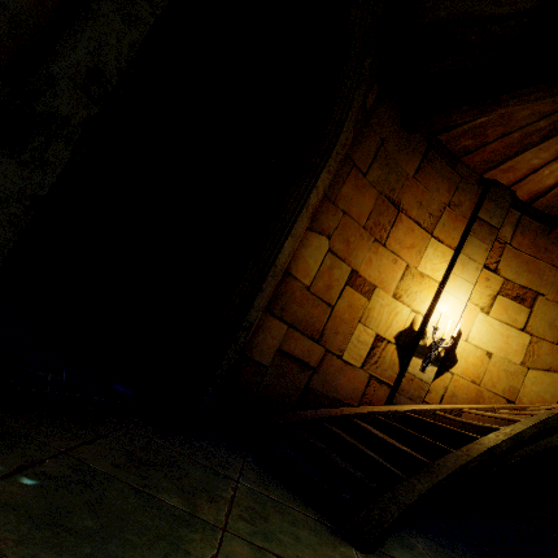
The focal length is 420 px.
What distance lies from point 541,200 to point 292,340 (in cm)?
503

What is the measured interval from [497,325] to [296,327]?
11.8 ft

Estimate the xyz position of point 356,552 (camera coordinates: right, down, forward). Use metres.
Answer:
(0.65, 2.27, 3.19)

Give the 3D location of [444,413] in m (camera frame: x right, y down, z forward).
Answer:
(2.60, 2.11, 6.10)

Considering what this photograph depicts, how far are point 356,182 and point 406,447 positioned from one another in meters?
3.78

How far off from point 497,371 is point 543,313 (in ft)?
4.27

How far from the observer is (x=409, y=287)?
6.75 meters

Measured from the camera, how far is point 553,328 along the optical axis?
6.62m

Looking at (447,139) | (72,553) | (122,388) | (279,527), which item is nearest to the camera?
(72,553)

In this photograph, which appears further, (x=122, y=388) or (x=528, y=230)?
(x=528, y=230)

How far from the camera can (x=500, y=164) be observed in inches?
267

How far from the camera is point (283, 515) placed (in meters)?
3.27

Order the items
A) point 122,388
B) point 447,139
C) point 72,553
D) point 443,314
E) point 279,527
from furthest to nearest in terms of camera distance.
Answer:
point 447,139, point 443,314, point 122,388, point 279,527, point 72,553

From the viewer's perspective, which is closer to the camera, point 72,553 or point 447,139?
point 72,553

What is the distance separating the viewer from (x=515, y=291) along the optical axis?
6906 millimetres

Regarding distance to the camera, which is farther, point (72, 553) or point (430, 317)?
point (430, 317)

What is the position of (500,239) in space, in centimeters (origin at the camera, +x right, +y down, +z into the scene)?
(393, -68, 711)

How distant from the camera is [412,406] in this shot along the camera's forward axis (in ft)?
20.3

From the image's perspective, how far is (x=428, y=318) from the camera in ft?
21.8

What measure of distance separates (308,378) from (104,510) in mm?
4174

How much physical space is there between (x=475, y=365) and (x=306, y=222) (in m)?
3.83

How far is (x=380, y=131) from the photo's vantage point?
252 inches

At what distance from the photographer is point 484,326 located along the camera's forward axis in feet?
22.3
